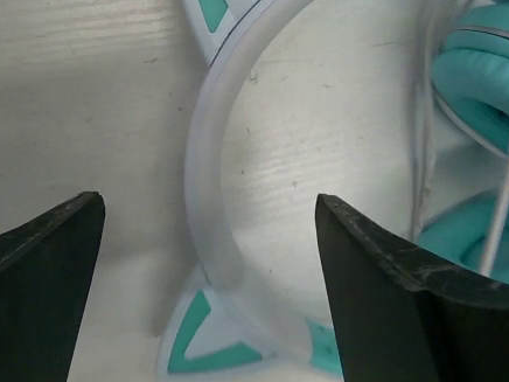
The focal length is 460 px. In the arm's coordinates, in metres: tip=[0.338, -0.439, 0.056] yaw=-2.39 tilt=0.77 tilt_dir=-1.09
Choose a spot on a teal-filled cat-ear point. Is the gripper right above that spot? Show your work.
Teal-filled cat-ear point: at (204, 344)
Where the gripper would land: (199, 194)
Error right in the picture ≈ 0.002 m
Error up in the picture ≈ -0.059 m
Picture right, in the arm's axes = (cos(yaw), sin(yaw)) = (cos(-2.39), sin(-2.39)) = (-0.731, -0.683)
Picture up, in the arm's axes = (-sin(yaw), cos(yaw)) = (0.683, -0.731)
Move = error right × picture right + error up × picture up = 0.002 × (-0.731, -0.683) + (-0.059) × (0.683, -0.731) = (-0.042, 0.042) m
Target = tip + move = (0.338, -0.439) + (-0.042, 0.042) = (0.296, -0.397) m
Distance to move = √((-0.042)² + 0.042²) = 0.059 m
Lined up (within 0.02 m)? 0.059 ≥ 0.02, so no
